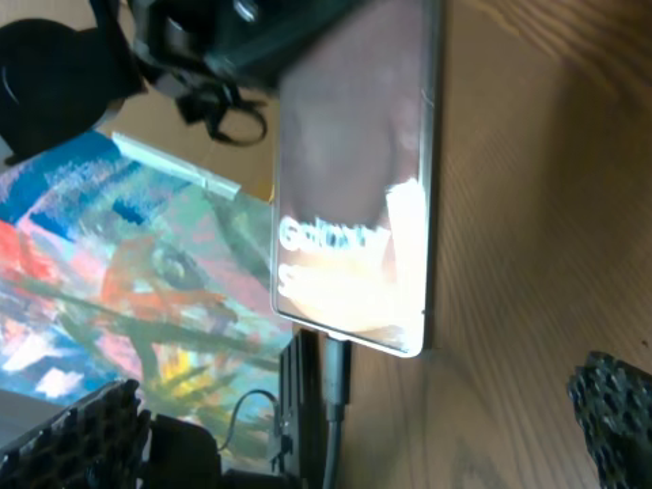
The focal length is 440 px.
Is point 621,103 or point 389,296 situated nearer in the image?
point 389,296

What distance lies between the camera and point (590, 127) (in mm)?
283

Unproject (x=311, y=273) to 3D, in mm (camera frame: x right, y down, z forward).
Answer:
(-5, 10, 157)

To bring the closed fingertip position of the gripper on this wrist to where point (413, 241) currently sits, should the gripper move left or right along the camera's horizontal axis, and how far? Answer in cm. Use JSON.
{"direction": "right", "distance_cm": 2.2}

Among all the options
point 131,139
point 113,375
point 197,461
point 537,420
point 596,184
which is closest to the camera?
point 537,420

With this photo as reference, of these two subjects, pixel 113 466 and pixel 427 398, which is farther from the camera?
pixel 427 398

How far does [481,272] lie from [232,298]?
0.803 metres

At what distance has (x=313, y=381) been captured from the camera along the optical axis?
1.626 feet

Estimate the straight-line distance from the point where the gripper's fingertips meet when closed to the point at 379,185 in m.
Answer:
0.065

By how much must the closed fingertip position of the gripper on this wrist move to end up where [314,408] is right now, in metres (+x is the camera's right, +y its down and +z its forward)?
(-0.015, 0.138, 0.369)

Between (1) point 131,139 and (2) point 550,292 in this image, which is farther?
(1) point 131,139

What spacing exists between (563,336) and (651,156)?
0.368 feet

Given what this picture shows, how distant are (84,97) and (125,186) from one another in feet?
2.263

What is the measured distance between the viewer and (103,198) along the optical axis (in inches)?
34.36

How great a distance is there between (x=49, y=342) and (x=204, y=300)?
1.399 ft

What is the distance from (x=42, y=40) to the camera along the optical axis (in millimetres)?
211

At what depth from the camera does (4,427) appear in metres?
0.301

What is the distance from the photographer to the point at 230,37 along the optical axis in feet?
0.530

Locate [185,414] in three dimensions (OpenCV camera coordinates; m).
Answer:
(-0.422, 0.514, 1.340)

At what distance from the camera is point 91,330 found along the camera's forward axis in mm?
1100

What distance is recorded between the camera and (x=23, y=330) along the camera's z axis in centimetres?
108.6

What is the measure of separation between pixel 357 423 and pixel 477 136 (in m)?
0.283

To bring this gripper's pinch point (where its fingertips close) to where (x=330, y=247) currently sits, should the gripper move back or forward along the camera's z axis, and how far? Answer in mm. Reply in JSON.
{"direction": "forward", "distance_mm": 53}

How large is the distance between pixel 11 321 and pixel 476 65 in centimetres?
115.2

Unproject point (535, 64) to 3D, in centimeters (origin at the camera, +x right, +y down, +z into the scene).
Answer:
(17.4, -14.9, 35.6)

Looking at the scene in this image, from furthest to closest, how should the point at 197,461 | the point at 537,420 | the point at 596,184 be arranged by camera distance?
the point at 197,461 → the point at 596,184 → the point at 537,420

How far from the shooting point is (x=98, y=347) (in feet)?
3.733
